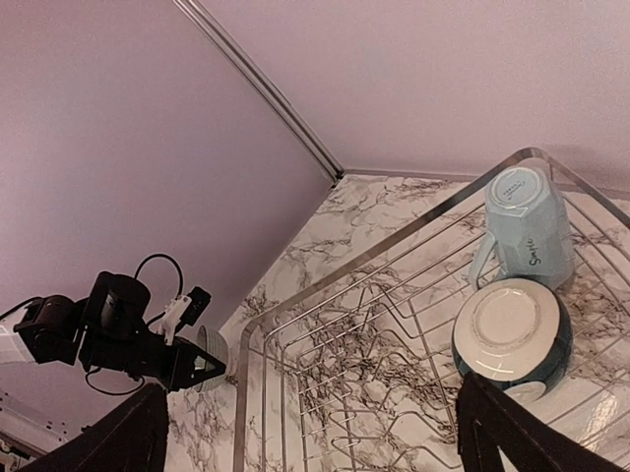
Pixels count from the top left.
If a tool sits on the left side of the mug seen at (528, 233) in the camera's view and pushes it sideways, will the mug move away from the gripper?
=> yes
Where should a robot be, right or left of the mug, to pull it away from the side edge of the picture it's nearest?
=> left
